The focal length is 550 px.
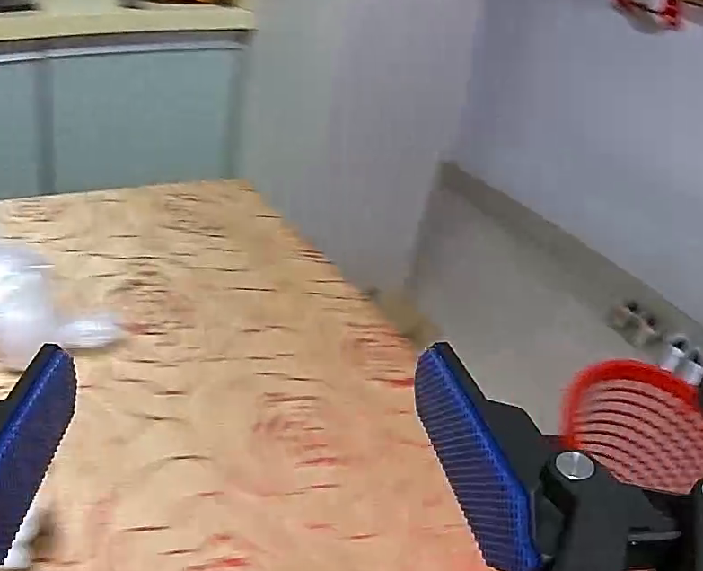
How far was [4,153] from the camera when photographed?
770 mm

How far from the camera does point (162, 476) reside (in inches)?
10.63

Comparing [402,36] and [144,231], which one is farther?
[402,36]

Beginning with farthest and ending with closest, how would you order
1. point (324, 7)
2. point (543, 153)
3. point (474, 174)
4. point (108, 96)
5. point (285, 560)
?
point (474, 174)
point (543, 153)
point (108, 96)
point (324, 7)
point (285, 560)

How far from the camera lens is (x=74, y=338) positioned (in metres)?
0.307

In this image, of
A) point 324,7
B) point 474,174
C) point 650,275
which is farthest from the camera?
point 474,174

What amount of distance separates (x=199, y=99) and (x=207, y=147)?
10.7cm

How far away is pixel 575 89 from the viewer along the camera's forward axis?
187.6 cm

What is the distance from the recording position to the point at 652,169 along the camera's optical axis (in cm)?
173.7

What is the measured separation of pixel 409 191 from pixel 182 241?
2.281 feet

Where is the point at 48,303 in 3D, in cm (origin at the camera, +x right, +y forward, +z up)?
(-17.6, 29.2, -1.5)

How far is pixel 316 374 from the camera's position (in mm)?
362

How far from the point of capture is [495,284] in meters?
1.831

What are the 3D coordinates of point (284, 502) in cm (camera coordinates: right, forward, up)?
(-3.1, 27.7, -11.5)

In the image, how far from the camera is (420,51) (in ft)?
2.910

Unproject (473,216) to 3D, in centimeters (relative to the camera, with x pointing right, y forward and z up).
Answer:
(50.5, 223.0, 26.8)

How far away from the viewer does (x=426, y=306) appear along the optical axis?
1.644m

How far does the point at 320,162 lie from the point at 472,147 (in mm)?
1593

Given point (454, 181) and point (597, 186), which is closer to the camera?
point (597, 186)

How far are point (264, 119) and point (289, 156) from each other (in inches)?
3.81

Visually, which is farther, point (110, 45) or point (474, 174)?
point (474, 174)

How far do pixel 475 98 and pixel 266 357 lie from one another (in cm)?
212.7

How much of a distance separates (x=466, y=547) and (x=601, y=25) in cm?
196.4
